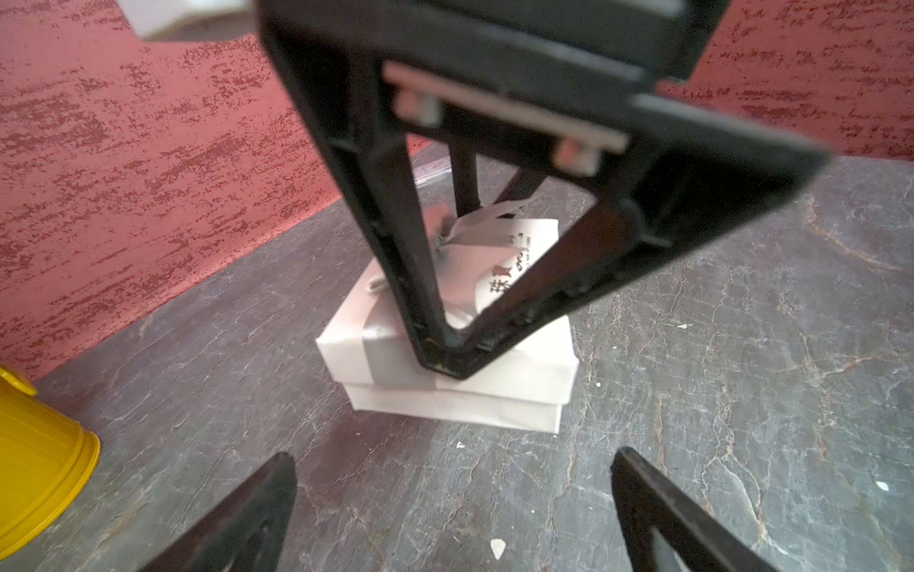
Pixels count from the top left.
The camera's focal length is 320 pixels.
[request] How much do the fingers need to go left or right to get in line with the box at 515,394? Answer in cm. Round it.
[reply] right: 2
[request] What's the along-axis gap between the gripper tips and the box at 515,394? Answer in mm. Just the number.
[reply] 7
